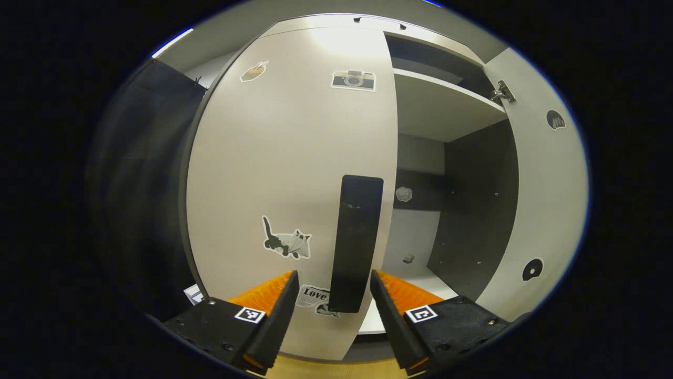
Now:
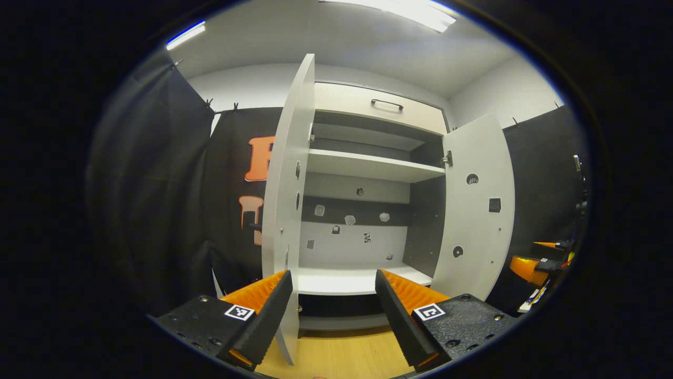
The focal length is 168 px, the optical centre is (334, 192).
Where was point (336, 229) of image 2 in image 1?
hidden
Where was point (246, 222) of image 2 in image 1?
hidden
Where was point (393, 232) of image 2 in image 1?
[416, 220]
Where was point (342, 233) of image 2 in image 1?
hidden
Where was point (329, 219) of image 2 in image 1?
hidden
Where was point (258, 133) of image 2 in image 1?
hidden
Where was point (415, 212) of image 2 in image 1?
[454, 189]
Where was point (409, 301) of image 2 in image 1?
on the gripper
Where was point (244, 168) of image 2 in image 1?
hidden
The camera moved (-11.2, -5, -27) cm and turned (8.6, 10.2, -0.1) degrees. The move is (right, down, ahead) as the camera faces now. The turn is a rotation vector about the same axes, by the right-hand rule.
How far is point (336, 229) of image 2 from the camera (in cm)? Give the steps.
Same point in image 1: hidden, so can't triangulate
Depth ≈ 67.4 cm
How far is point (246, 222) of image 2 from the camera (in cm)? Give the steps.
Same point in image 1: hidden, so can't triangulate
Depth ≈ 83.6 cm
